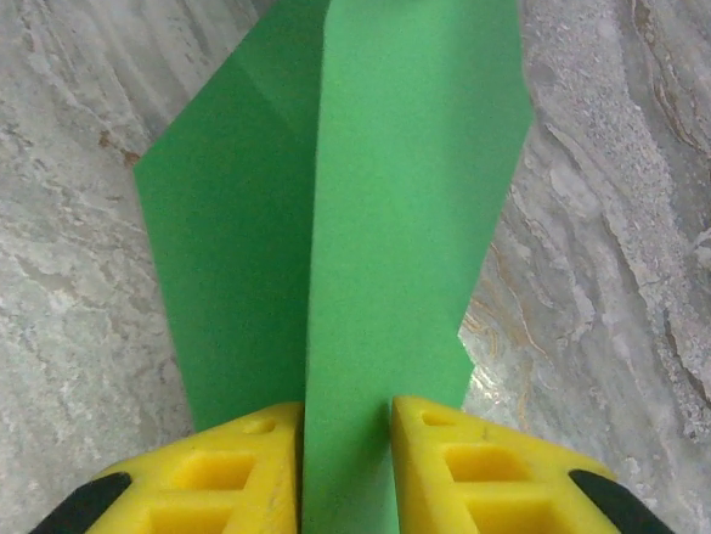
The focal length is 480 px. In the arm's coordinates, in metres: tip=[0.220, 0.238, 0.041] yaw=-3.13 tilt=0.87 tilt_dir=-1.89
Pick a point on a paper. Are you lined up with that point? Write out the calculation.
Paper: pixel (379, 253)
Spot straight below the gripper: (350, 422)
Error right in the image ≈ 0.003 m
Error up in the image ≈ 0.032 m
Image right, in the arm's axes = (cos(yaw), sin(yaw)) = (cos(-3.13), sin(-3.13)) = (-1.000, -0.012)
Image up, in the arm's axes = (-sin(yaw), cos(yaw)) = (0.012, -1.000)
Move = error right · image right + error up · image up = 0.003 · (-1.000, -0.012) + 0.032 · (0.012, -1.000) = (-0.003, -0.032) m
Goal = tip + move = (0.220, 0.238) + (-0.003, -0.032) = (0.217, 0.206) m
Length of the move = √((-0.003)² + (-0.032)²) = 0.032 m
Lined up (within 0.02 m)? 0.032 ≥ 0.02, so no
